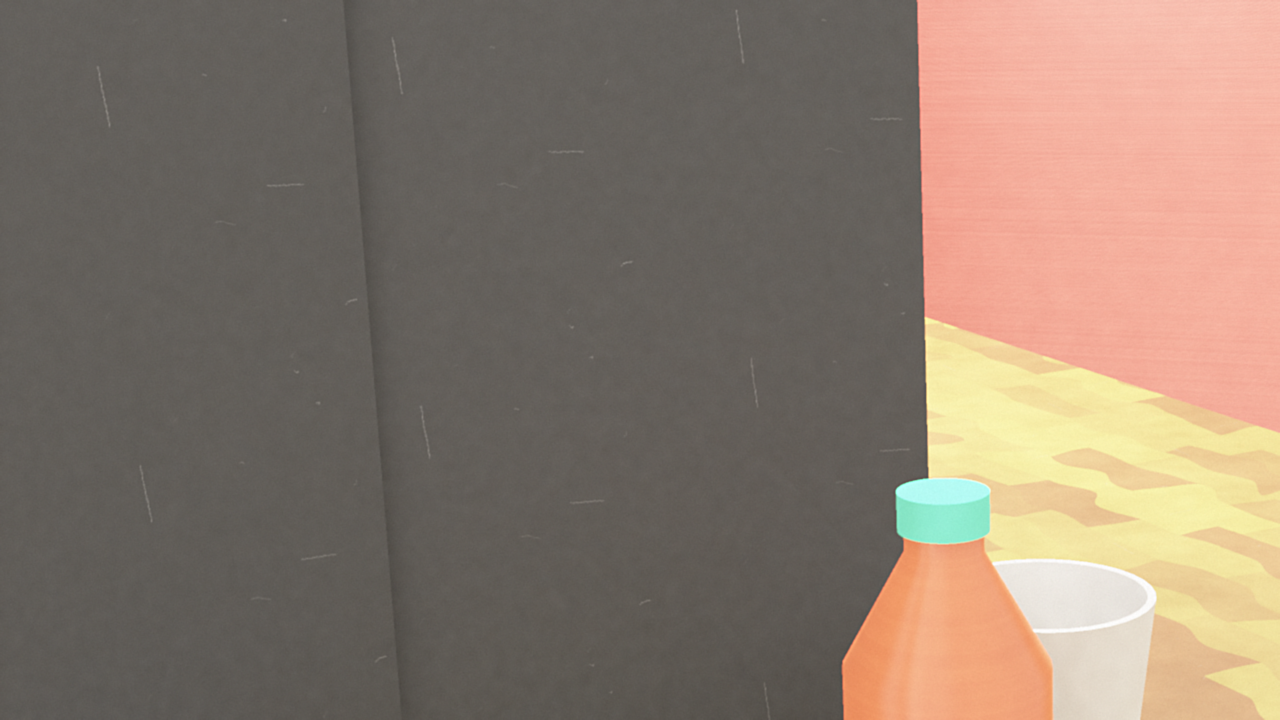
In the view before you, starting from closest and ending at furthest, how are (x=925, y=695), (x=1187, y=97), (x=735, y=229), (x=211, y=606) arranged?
1. (x=925, y=695)
2. (x=211, y=606)
3. (x=735, y=229)
4. (x=1187, y=97)

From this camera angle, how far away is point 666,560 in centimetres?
81.5

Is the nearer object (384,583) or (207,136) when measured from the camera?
(207,136)

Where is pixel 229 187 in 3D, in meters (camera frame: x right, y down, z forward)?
(-0.136, -0.057, 0.708)

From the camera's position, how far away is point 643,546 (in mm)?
810

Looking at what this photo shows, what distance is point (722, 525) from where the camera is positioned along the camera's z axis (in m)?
0.82

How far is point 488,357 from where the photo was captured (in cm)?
77.2

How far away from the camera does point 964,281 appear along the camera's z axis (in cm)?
407.1

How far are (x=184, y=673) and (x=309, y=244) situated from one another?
0.15 metres

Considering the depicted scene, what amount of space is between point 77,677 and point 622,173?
25.9 cm

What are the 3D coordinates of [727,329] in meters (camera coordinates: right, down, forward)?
(0.033, -0.011, 0.807)

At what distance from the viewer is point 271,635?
0.74m

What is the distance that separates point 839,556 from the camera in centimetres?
84.5

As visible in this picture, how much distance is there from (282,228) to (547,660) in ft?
0.64

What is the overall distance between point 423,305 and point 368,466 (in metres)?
0.06

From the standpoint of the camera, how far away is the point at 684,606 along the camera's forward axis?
0.82 m

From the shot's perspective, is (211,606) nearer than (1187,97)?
Yes

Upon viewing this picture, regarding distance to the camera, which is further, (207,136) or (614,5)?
(614,5)

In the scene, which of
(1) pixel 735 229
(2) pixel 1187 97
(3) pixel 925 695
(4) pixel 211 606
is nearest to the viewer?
(3) pixel 925 695

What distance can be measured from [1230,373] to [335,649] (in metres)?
3.34

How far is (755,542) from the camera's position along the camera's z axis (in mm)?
829

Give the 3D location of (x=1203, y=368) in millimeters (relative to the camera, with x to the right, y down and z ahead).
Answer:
(1026, 15, 3906)

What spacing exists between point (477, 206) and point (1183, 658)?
0.49 metres
